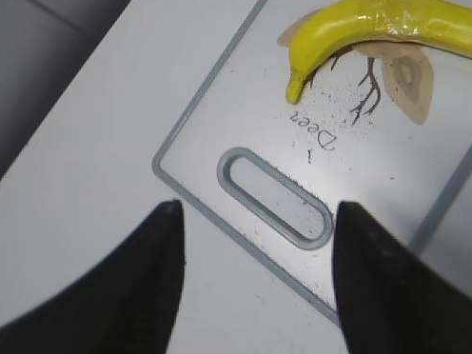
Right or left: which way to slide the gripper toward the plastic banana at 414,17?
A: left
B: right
B
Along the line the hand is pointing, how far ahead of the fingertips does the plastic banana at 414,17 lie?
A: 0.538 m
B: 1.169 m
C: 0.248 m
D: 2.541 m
C
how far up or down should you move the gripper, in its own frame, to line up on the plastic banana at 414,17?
0.017 m up
